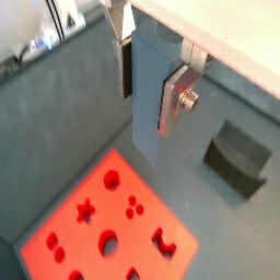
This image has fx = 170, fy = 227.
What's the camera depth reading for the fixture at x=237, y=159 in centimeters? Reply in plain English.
Looks like 43.1 cm.
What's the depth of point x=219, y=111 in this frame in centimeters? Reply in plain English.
51.6 cm or so.
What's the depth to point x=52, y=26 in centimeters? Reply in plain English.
That's 52.8 cm.
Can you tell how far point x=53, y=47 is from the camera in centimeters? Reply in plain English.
I'd say 38.6 cm.
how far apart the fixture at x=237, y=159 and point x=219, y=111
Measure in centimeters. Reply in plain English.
Roughly 13.3 cm in a straight line.
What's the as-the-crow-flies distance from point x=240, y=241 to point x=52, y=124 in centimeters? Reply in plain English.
Best guess: 45.1 cm.
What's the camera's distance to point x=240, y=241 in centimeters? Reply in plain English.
Estimated at 35.3 cm.
